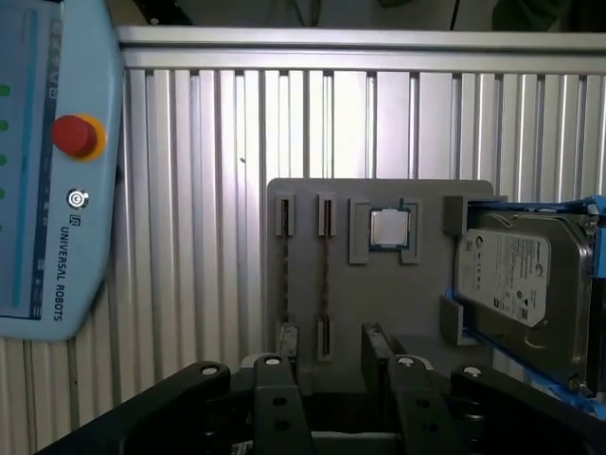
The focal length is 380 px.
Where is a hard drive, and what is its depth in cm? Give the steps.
Position in the image: (516, 275)
Endpoints: (528, 367), (530, 209)
Span in the image = √((530 - 528)² + (367 - 209)²) = 158 px
Physical span ≈ 10.3 cm
Depth = focal length · physical span / span in the image = 380 · 10.3 / 158 = 24.8 cm
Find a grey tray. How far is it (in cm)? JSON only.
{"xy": [379, 303], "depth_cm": 34.6}
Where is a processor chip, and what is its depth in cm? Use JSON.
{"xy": [388, 227], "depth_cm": 32.9}
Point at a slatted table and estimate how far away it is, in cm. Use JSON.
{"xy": [189, 190], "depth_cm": 33.8}
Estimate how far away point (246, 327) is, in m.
0.35
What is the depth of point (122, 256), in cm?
33.9
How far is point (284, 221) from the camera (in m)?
0.32
